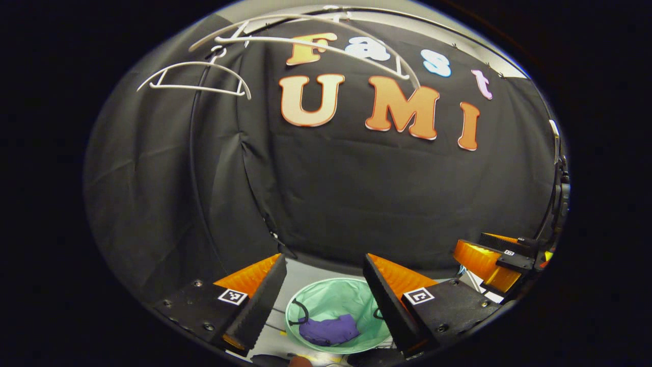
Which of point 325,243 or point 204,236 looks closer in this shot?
point 204,236

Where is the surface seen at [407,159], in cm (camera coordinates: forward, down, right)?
(51.4, -10.4, 29.0)

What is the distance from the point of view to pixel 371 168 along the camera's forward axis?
0.550 meters

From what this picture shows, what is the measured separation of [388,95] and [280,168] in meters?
0.517

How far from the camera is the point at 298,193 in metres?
0.623

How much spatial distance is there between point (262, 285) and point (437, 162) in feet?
2.088

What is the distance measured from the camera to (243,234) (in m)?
0.549

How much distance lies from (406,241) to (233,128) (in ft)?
3.064

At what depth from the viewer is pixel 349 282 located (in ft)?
1.185

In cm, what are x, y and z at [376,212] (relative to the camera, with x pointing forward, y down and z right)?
(58.6, 11.6, 19.4)

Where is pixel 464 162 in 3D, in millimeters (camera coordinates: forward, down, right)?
(464, -101, 550)

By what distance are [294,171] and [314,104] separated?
300 millimetres

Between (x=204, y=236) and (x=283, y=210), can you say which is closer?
(x=204, y=236)

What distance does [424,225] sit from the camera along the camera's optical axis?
0.568 metres

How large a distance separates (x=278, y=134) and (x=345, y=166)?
296 mm

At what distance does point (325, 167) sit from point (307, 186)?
0.104 meters

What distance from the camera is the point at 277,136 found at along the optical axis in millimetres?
595

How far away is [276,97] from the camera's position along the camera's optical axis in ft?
1.847

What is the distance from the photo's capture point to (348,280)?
1.175 feet

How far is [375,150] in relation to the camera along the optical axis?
0.533 m
